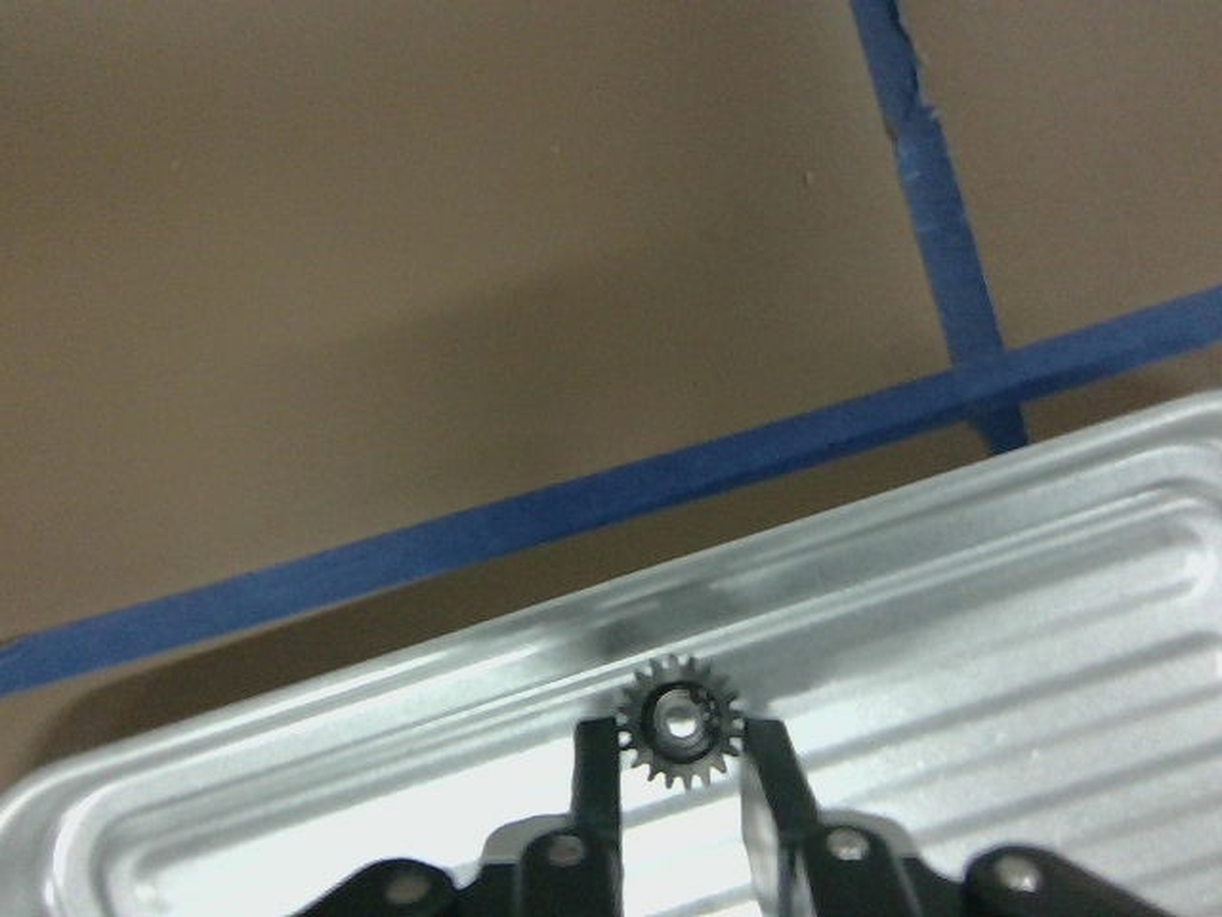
Query: the bearing gear, width
Give it in cm. A rough figure will do.
Result: about 2cm
Query: Checking: how far is the bearing gear from my camera right now? Give it in cm. A rough figure will do.
Result: about 16cm
